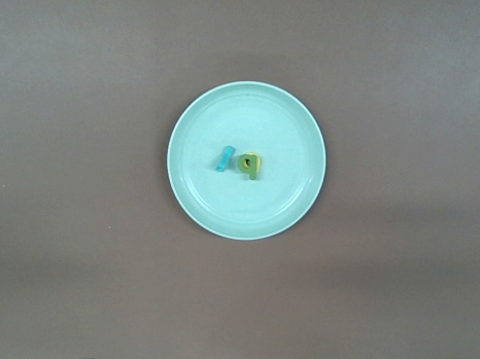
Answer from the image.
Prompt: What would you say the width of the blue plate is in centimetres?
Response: 19.8

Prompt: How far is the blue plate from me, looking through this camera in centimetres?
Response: 50.2

